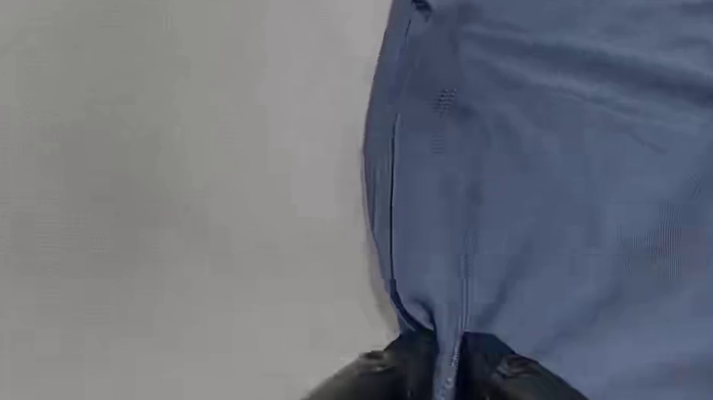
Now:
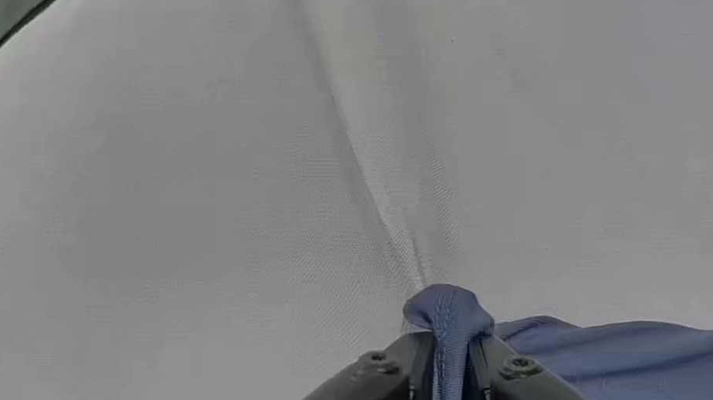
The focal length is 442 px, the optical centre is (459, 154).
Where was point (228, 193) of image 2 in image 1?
[174, 12]
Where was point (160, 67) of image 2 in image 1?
out of view
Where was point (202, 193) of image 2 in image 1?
[152, 14]
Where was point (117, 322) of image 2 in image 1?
[75, 110]
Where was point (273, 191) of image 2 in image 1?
[211, 6]
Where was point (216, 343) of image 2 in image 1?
[158, 106]
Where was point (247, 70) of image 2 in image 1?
out of view
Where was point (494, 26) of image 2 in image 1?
out of view
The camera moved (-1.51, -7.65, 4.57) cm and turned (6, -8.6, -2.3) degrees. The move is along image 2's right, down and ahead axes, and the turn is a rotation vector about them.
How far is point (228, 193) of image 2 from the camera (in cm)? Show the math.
In image 1: (174, 12)
Lens distortion: too large to triangulate
Estimated depth ≈ 17.8 cm
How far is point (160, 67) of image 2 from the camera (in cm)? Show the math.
In image 1: out of view, so can't triangulate
Estimated depth ≈ 22.9 cm
